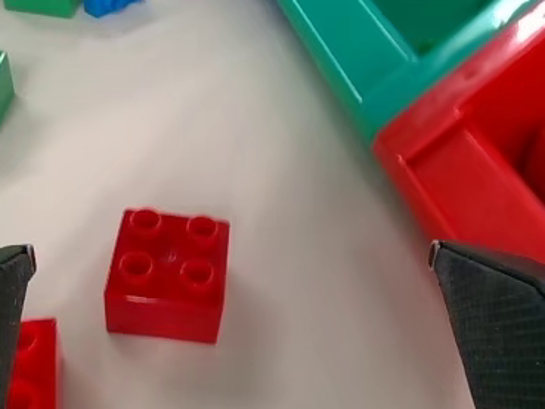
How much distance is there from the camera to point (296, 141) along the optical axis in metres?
0.23

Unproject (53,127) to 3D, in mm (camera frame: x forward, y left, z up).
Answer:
(209, 80, 28)

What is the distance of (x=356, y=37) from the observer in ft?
0.69

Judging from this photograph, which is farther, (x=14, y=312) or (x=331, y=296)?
(x=331, y=296)

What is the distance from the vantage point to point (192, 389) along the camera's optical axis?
5.98 inches

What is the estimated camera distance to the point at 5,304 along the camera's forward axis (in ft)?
0.28

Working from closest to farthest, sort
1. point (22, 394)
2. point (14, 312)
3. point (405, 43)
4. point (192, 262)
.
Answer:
point (14, 312) → point (22, 394) → point (192, 262) → point (405, 43)

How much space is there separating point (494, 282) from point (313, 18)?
16.2 centimetres

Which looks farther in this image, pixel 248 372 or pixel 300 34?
pixel 300 34

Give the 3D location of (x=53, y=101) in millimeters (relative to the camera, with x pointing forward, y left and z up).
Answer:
(218, 84, 40)

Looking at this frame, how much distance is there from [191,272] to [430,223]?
0.07 metres

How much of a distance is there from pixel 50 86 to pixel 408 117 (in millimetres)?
136

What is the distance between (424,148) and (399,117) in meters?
0.01

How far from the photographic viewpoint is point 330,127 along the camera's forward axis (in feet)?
0.77

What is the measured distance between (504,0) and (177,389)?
14.3 centimetres

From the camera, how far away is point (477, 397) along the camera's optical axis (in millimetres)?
92

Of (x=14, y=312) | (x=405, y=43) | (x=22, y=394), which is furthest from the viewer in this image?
(x=405, y=43)

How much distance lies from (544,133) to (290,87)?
0.10 m

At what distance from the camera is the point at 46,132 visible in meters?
0.21

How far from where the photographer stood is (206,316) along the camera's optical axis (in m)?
0.15

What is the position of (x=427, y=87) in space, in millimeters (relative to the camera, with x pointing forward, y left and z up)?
(184, -46, 35)

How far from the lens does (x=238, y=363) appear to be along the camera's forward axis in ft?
0.52
